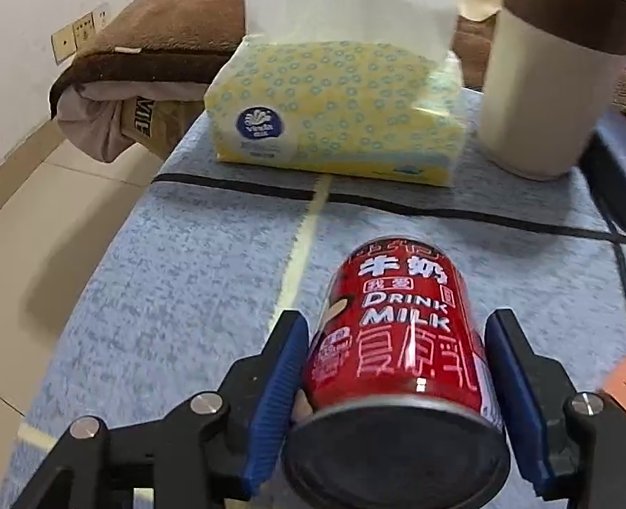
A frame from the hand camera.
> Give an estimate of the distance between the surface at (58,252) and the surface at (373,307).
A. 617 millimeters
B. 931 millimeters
B. 931 millimeters
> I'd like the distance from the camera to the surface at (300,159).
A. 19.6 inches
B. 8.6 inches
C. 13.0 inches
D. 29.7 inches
B. 8.6 inches
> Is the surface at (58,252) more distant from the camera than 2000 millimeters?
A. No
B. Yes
A. No
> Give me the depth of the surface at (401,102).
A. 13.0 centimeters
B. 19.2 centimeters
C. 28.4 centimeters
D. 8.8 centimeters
B. 19.2 centimeters
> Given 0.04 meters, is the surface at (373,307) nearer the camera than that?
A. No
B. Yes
A. No
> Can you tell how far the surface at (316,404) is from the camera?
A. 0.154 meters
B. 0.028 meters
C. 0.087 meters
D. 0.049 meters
C. 0.087 meters
